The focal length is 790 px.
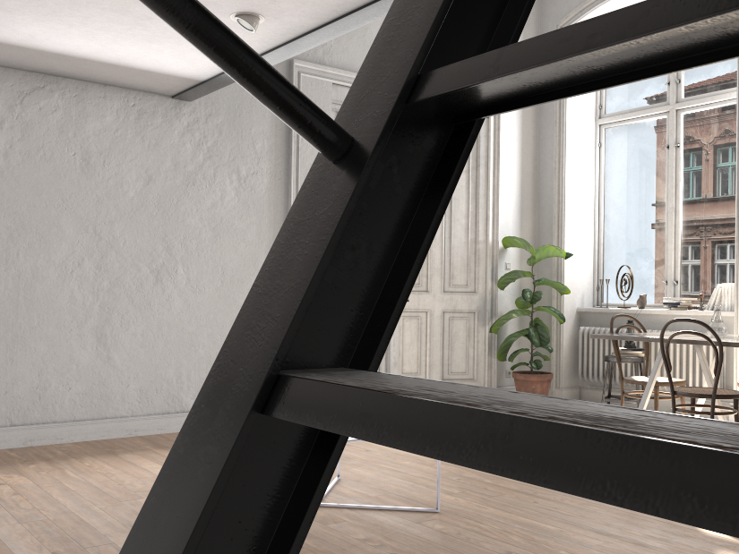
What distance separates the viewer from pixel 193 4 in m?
0.51

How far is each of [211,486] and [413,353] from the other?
23.6ft

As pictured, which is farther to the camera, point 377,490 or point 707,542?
point 377,490

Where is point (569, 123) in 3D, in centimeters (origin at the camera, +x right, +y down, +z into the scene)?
(201, -155, 799)

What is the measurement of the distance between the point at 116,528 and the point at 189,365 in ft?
8.33

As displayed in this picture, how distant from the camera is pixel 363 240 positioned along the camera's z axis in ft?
1.91

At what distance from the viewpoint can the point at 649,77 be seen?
1.60ft

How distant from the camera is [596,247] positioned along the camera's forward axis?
818 centimetres

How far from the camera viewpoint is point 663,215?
7615 millimetres

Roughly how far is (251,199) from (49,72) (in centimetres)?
169

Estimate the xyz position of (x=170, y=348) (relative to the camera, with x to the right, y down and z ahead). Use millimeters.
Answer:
(-1456, 526, 5846)

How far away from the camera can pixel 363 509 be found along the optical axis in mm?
3783

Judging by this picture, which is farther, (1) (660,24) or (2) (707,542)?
(2) (707,542)

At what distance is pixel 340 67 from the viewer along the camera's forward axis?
267 inches

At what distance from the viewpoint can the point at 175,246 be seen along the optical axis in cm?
588

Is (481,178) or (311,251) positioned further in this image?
(481,178)

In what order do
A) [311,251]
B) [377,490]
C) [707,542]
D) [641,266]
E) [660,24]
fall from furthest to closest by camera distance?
1. [641,266]
2. [377,490]
3. [707,542]
4. [311,251]
5. [660,24]

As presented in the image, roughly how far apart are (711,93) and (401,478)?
16.2ft

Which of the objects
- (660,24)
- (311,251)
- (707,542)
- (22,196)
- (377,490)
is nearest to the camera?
(660,24)

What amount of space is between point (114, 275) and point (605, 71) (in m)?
5.46

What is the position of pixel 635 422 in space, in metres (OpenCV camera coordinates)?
(0.11, 0.06, 0.33)

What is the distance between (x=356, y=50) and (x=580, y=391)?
402 cm

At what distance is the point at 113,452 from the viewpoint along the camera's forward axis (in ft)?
16.6
